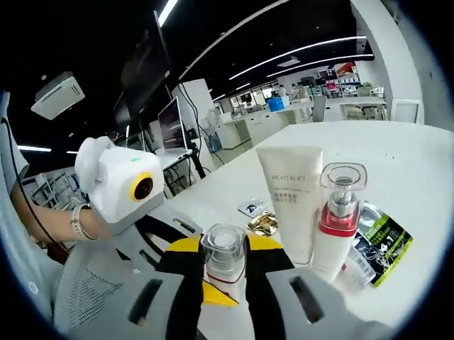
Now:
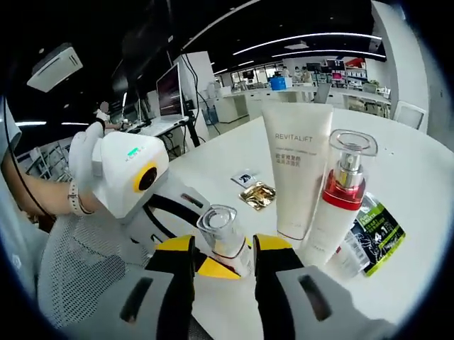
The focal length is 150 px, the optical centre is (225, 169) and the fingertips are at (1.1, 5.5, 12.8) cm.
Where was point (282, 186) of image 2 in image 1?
[283, 220]
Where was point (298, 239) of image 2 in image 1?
[303, 264]
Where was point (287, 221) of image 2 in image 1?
[291, 248]
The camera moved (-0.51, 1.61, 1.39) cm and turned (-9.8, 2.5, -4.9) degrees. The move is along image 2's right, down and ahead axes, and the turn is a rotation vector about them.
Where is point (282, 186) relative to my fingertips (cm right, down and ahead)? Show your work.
Match in image 1: (283, 220)
Lens distortion: too large to triangulate
Depth ≈ 13.3 cm
Right of the camera ≈ 5.4 cm
Down from the camera ≈ 1.6 cm
From the fingertips = (right, down, depth) - fingertips = (5.4, 1.6, 13.3) - (1.1, 5.5, 12.8) = (4.3, -3.9, 0.5) cm
Between the fingers? no
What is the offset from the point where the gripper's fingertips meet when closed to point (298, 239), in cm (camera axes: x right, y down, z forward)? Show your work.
Match in image 1: (303, 264)
Lens distortion: too large to triangulate
Depth ≈ 15.5 cm
Right of the camera ≈ 9.0 cm
Down from the camera ≈ 8.7 cm
From the fingertips = (right, down, depth) - fingertips = (9.0, 8.7, 15.5) - (1.1, 5.5, 12.8) = (7.9, 3.2, 2.7) cm
Between the fingers? no
